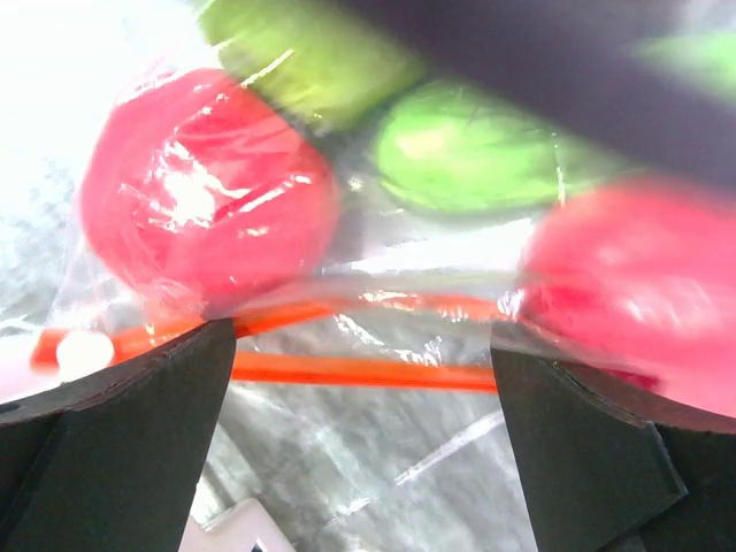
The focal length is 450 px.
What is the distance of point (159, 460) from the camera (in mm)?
100

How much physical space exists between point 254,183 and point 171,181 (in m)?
0.028

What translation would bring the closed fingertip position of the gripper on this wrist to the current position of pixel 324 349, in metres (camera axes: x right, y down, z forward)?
(-0.017, 0.014, 0.044)

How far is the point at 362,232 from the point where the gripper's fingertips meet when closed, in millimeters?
48

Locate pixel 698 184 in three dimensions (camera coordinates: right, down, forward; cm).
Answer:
(12.0, -3.3, 16.6)

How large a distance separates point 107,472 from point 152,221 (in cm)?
9.3

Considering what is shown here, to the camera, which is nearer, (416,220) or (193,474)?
(193,474)

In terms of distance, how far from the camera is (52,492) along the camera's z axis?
0.223 feet

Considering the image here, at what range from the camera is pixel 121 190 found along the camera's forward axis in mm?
155

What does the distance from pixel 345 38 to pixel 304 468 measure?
181mm

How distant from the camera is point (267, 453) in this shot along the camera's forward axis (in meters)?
0.203

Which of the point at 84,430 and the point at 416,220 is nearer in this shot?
the point at 84,430

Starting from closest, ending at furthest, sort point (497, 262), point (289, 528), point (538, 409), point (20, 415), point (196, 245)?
1. point (20, 415)
2. point (538, 409)
3. point (196, 245)
4. point (497, 262)
5. point (289, 528)

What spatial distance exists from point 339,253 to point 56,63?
15.8 cm

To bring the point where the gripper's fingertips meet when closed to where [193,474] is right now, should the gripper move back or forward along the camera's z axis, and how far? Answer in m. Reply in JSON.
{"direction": "back", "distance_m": 0.030}

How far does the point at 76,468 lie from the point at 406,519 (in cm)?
15.6

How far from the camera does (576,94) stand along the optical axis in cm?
17.0

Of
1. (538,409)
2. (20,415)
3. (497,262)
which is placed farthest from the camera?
(497,262)

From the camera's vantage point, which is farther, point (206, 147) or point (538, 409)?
point (206, 147)

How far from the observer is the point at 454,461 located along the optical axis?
7.49 inches

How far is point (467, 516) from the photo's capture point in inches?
7.53

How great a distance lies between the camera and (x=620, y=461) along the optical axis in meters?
0.071

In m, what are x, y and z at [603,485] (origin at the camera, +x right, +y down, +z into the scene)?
(0.039, 0.036, 0.076)

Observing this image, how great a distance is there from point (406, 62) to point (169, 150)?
94 mm

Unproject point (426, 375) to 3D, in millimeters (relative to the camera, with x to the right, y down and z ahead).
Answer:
(20, 41, 183)

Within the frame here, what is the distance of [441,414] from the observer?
189 millimetres

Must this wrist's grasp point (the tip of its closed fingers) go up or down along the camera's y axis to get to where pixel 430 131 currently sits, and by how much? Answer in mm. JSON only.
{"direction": "up", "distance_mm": 72}
